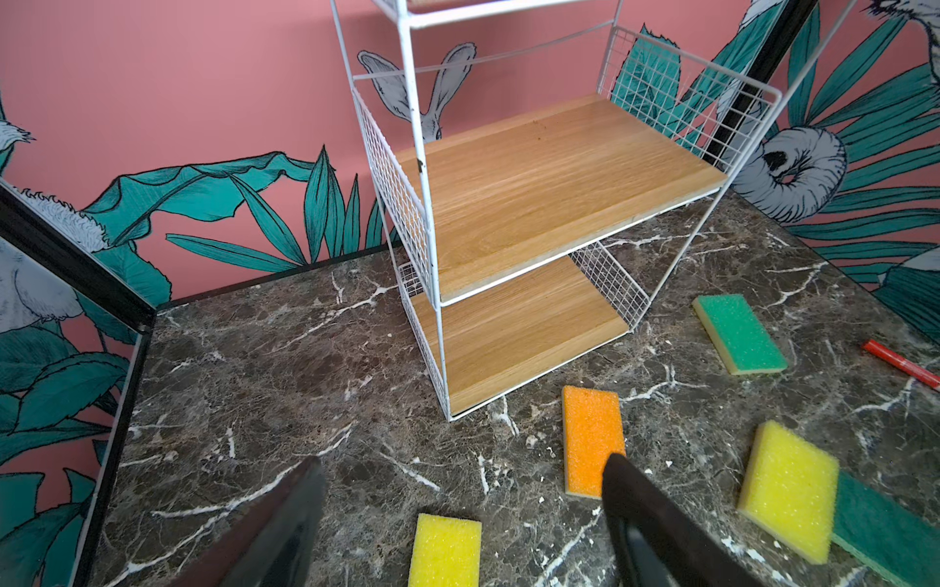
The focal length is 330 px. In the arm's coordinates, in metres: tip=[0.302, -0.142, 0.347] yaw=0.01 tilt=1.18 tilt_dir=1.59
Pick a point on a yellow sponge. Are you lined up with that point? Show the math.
Yellow sponge: pixel (445, 552)
Where the gripper would land if lowered straight down: (462, 557)
Offset right in the picture ≈ -0.018 m
Offset up in the picture ≈ 0.004 m
Picture right, in the arm's axes = (cos(yaw), sin(yaw)) = (cos(0.01), sin(0.01)) = (1.000, 0.010)
Picture up, in the arm's axes = (-sin(yaw), cos(yaw)) = (-0.010, 1.000)
Move = offset right × picture right + offset up × picture up = -0.018 × (1.000, 0.010) + 0.004 × (-0.010, 1.000) = (-0.018, 0.004) m
Target = tip + move = (0.302, -0.142) + (-0.018, 0.004) = (0.284, -0.138) m
Length of the move = √((-0.018)² + 0.004²) = 0.018 m
Lined up (within 0.02 m)? 0.018 < 0.02, so yes
